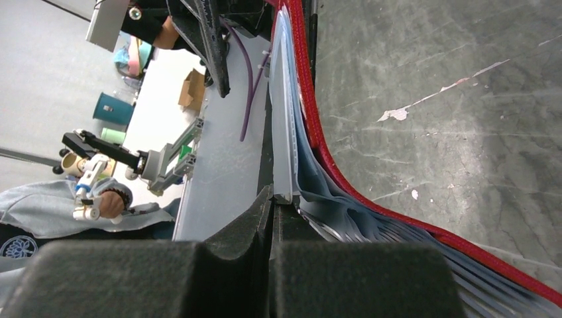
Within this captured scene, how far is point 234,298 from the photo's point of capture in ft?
0.18

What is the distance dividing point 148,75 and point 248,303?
313.9cm

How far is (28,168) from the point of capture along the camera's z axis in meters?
2.19

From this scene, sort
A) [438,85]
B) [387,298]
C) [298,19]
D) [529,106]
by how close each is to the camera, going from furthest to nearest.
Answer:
[438,85], [529,106], [298,19], [387,298]

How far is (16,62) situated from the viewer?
229.0 centimetres

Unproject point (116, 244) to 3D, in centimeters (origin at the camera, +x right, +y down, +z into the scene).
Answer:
(-2.0, 1.0, 3.3)

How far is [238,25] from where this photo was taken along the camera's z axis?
1.418 feet

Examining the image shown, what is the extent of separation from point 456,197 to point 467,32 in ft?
0.46

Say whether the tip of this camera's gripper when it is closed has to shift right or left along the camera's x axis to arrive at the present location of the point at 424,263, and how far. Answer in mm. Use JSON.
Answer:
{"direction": "right", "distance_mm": 21}

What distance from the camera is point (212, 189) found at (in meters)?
0.63

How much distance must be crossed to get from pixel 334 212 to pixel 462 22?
0.22m

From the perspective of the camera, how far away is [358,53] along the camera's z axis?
1.154ft

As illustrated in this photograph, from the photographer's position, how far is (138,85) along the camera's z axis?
2800mm

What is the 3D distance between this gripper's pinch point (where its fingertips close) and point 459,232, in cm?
14.0

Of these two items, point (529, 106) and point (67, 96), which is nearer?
point (529, 106)

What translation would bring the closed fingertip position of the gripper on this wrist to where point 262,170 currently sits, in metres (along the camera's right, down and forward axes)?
(-0.033, 0.002, 0.309)

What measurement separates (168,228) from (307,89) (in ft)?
3.56

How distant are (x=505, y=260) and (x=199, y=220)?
57.6 cm

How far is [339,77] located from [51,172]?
8.887 ft

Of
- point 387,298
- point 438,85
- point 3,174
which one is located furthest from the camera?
point 3,174

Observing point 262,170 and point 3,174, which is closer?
point 262,170

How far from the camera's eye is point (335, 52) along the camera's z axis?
39.6 cm

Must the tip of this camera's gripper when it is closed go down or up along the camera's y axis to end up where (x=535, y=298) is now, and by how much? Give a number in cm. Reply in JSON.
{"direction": "down", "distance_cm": 6.0}

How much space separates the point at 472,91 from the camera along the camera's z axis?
0.22 metres

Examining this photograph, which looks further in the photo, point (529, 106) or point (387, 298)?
point (529, 106)

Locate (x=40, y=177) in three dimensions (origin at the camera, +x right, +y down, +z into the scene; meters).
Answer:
(-1.911, 0.158, 2.214)

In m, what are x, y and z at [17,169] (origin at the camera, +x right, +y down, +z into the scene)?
(-2.032, 0.088, 2.152)
